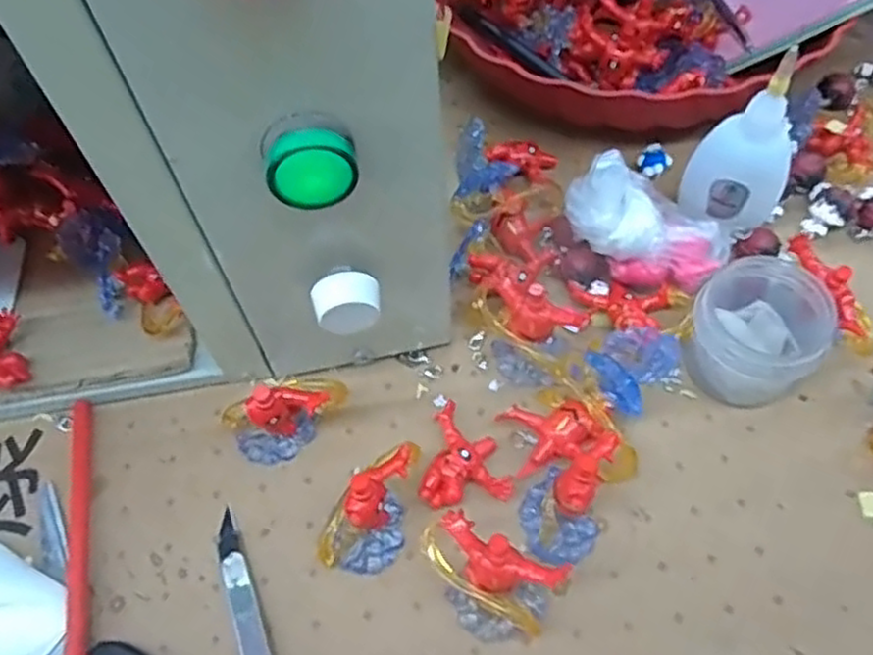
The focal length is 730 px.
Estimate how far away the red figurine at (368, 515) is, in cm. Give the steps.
Opposite edges: (402, 442), (379, 572)
True size: about 5.2 cm
Apparent size = sqrt((402 - 379)^2 + (572 - 442)^2) = 132 px
Depth = focal length * true size / apparent size = 730 * 5.2 / 132 = 28.8 cm
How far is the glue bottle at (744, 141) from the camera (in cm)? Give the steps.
Opposite edges: (798, 48), (712, 220)
True size: about 8.9 cm
Apparent size = sqrt((798 - 712)^2 + (220 - 48)^2) = 192 px
Depth = focal length * true size / apparent size = 730 * 8.9 / 192 = 33.8 cm
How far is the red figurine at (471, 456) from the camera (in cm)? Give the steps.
Opposite edges: (448, 399), (448, 507)
True size: about 4.6 cm
Apparent size = 507 - 399 = 108 px
Depth = focal length * true size / apparent size = 730 * 4.6 / 108 = 31.1 cm
